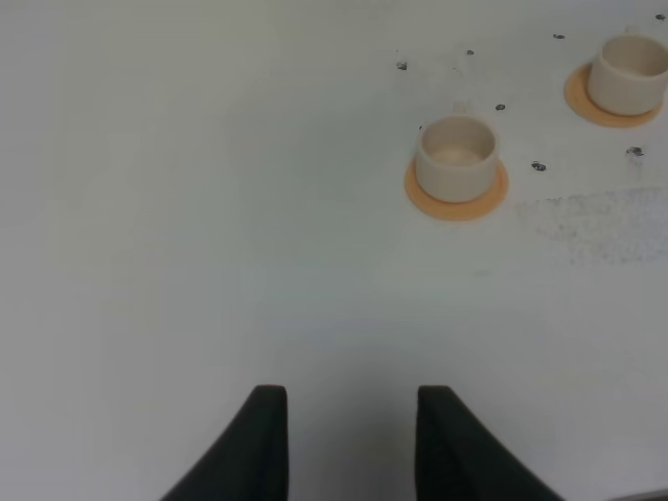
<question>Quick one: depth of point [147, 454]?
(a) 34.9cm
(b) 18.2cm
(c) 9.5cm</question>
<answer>a</answer>
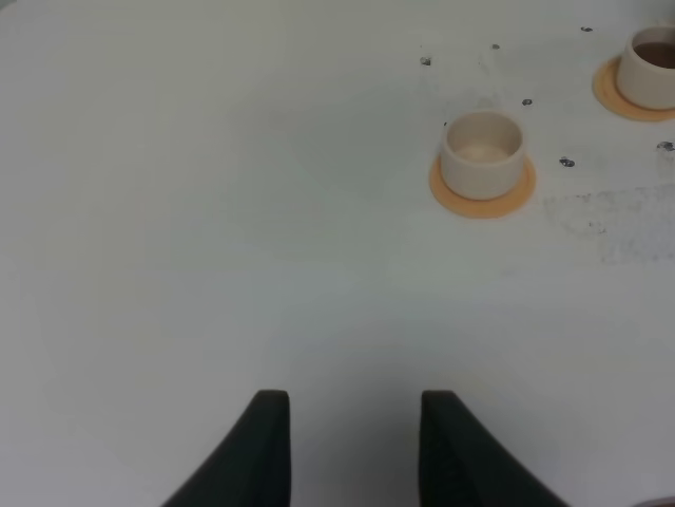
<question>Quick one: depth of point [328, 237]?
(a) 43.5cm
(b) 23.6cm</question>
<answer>a</answer>
